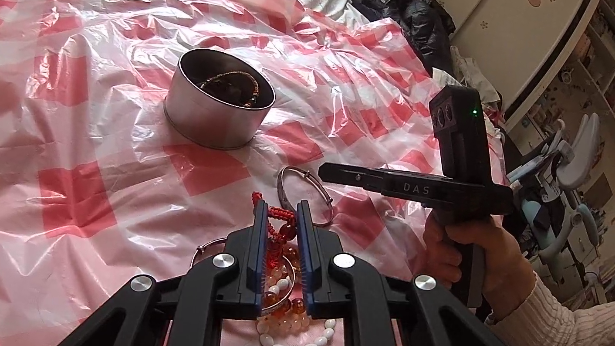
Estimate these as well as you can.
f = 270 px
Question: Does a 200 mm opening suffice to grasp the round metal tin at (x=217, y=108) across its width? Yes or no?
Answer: yes

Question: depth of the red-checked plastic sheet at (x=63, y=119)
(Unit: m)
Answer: 0.158 m, roughly.

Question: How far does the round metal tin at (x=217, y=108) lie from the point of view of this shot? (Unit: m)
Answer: It's roughly 0.211 m from the lens.

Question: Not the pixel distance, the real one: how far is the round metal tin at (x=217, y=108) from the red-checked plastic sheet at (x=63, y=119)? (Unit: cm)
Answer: Best guess: 12.9 cm.

